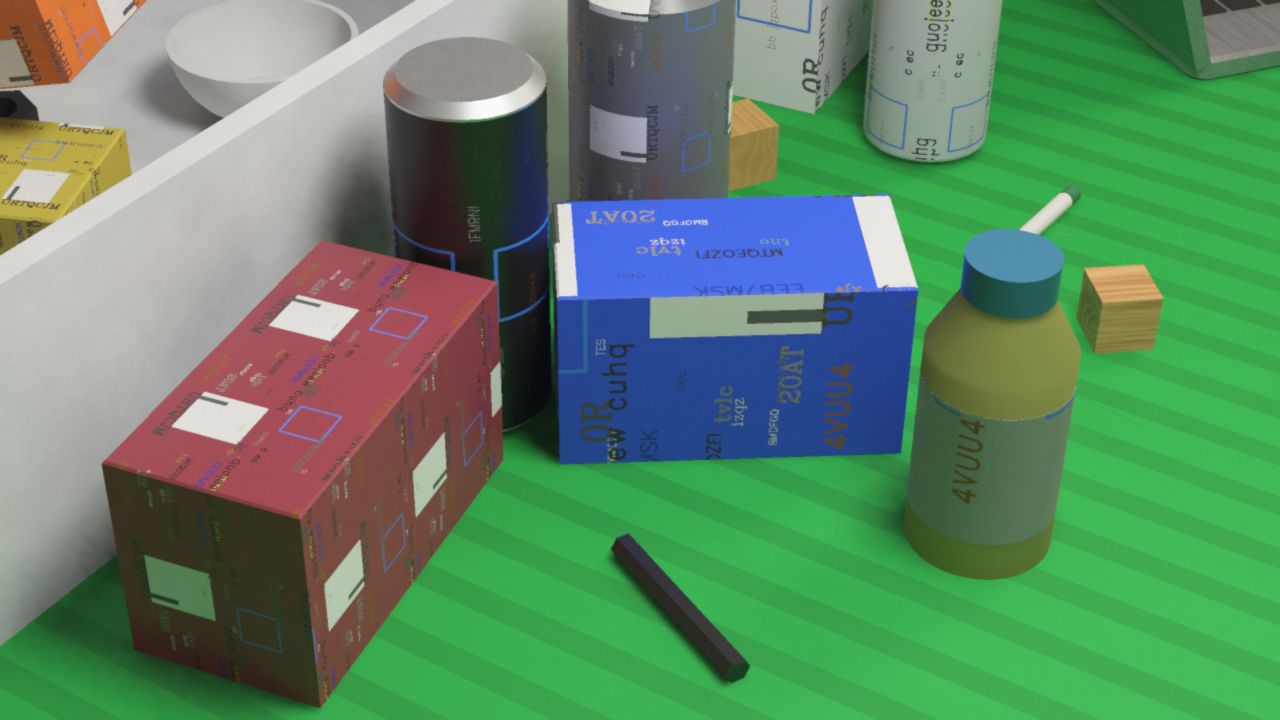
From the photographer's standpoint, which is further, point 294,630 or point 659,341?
point 659,341

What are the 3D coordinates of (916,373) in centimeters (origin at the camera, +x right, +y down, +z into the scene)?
(10.2, 0.5, 77.8)

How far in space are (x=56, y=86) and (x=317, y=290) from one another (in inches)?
12.60

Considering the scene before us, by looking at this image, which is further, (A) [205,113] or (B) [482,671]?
(A) [205,113]

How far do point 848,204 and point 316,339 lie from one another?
7.79 inches

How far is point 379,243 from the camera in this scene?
76.6cm

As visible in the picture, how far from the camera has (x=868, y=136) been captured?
0.909 metres

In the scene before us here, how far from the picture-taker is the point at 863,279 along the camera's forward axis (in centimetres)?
70.2

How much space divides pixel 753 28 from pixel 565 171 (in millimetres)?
121

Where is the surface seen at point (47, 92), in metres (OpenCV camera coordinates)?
(-0.264, -0.119, 0.939)

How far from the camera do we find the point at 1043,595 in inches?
26.78

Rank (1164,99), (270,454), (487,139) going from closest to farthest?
(270,454) < (487,139) < (1164,99)

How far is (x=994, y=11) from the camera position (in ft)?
2.844

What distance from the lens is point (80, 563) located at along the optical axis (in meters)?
0.677

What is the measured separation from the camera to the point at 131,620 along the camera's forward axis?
64.6 centimetres

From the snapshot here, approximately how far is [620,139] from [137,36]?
1.092ft

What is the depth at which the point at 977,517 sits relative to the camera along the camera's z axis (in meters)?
0.671

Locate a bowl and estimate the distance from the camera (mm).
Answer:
(252, 47), 947 mm
